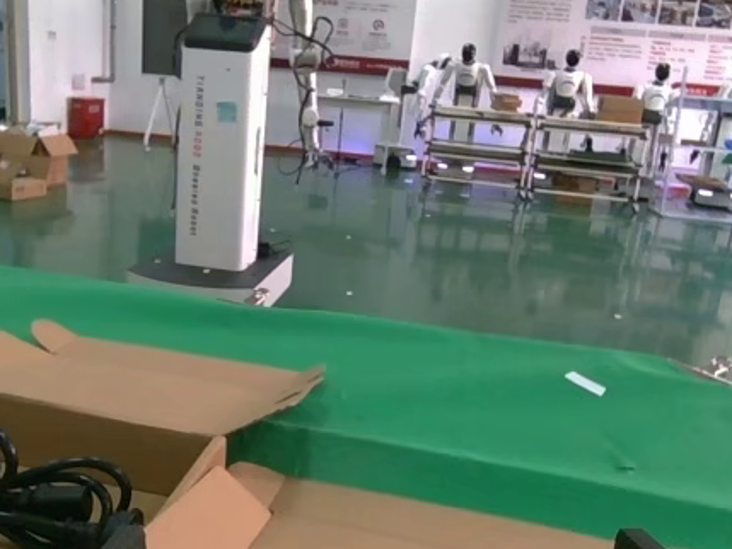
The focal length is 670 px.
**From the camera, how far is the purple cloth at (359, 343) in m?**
I can't tell, because I don't see any purple cloth.

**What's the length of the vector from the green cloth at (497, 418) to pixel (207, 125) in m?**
~2.13 meters

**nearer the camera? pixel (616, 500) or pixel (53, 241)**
Pixel (616, 500) is the nearer one.

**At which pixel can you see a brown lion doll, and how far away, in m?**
I'd need a view that shows the brown lion doll, and this one doesn't.

